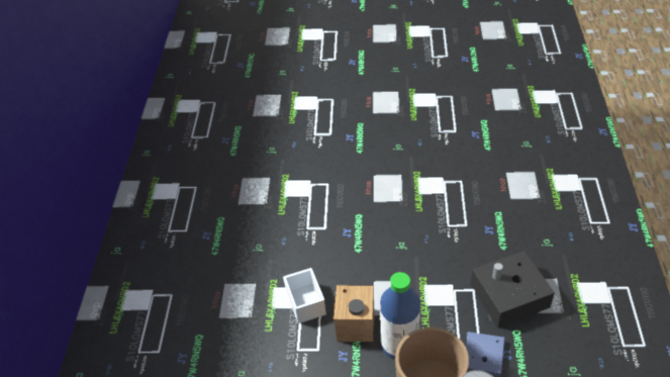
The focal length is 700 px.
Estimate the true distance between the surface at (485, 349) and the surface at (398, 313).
19.5 centimetres
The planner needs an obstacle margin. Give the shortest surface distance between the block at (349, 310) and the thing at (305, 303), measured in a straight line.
2.3 centimetres
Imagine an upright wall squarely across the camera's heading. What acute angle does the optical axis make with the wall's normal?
46°
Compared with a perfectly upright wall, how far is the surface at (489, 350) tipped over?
90°
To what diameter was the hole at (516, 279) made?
1.9 centimetres
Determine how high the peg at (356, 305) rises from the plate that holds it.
1.1 centimetres
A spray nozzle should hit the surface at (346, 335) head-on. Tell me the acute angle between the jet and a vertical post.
90°
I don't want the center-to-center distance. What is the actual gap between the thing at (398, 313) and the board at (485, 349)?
8.1 centimetres
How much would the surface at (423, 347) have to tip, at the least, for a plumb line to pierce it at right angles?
87°
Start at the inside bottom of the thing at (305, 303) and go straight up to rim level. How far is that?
4.4 centimetres
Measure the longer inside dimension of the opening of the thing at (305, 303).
7.1 centimetres
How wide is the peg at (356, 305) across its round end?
2.7 centimetres
